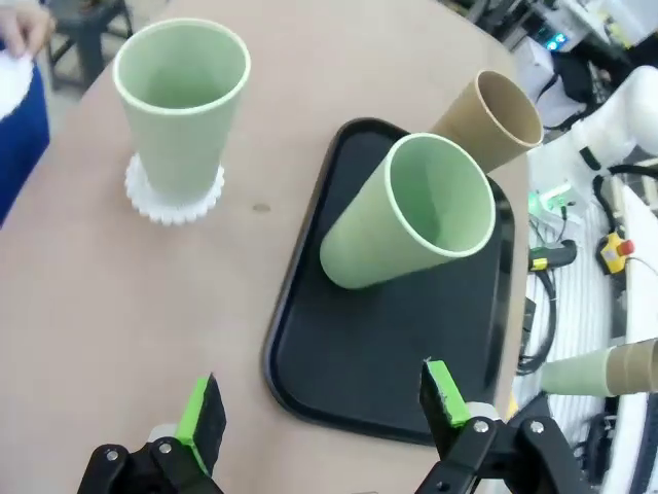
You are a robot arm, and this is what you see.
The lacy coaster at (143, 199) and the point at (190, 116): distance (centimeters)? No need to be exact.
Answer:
I'd say 16 cm.
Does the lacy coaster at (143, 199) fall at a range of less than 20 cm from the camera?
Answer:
No.
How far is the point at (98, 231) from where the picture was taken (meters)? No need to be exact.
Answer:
About 0.29 m from the camera.
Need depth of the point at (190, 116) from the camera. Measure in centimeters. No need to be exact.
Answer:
It's about 18 cm away.
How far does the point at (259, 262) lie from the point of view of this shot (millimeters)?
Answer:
About 338 mm from the camera.
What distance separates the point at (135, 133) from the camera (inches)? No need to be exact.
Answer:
About 8 in from the camera.
